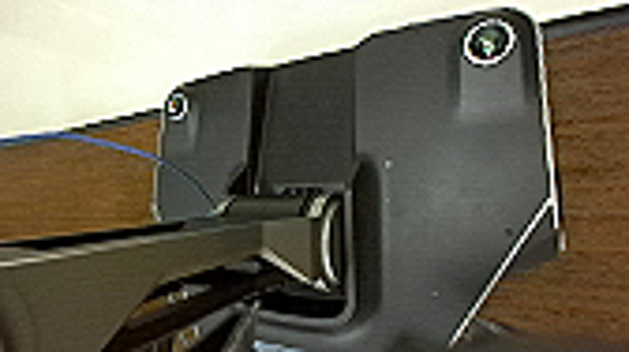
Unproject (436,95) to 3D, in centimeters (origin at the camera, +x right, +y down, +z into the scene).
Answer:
(15.8, -10.4, 43.6)

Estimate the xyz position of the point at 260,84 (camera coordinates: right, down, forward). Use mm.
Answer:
(-95, -163, 599)

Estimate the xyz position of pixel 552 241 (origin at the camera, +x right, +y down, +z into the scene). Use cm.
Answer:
(26.5, 7.3, 37.6)

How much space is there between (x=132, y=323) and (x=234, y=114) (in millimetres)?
415

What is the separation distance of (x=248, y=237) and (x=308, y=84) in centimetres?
34.1

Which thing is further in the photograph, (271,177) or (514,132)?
(271,177)

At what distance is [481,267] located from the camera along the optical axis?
389 mm

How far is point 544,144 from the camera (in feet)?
1.245

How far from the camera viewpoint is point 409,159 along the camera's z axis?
1.443ft

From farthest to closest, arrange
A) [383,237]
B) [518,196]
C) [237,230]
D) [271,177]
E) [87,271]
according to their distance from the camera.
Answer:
1. [271,177]
2. [383,237]
3. [518,196]
4. [237,230]
5. [87,271]

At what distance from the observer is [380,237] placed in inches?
17.25

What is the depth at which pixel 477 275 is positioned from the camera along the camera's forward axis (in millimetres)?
390

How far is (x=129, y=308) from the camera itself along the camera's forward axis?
0.704 feet

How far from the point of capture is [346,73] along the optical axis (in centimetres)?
54.4

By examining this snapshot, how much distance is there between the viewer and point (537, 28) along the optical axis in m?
0.393

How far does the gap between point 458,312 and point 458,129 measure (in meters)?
0.220

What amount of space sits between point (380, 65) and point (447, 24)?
9.7cm

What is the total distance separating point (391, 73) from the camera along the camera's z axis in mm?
464

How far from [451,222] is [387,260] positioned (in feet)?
0.299

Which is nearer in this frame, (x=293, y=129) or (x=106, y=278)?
(x=106, y=278)

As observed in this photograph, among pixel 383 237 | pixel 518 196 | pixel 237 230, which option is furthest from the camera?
pixel 383 237

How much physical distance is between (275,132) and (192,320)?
371mm

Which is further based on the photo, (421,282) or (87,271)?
(421,282)
